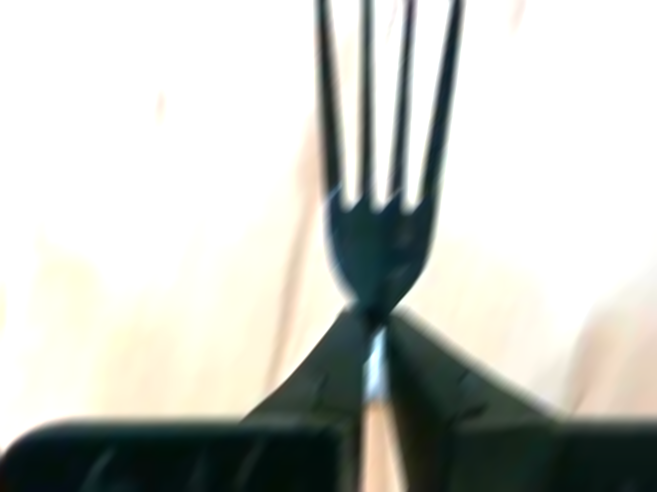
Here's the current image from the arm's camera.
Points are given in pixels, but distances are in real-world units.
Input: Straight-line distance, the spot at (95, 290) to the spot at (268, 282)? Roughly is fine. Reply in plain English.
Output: approx 3 in
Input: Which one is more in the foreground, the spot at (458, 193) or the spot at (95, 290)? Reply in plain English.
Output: The spot at (458, 193), I think.
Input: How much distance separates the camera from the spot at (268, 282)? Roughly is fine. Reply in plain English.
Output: Approximately 6 in.
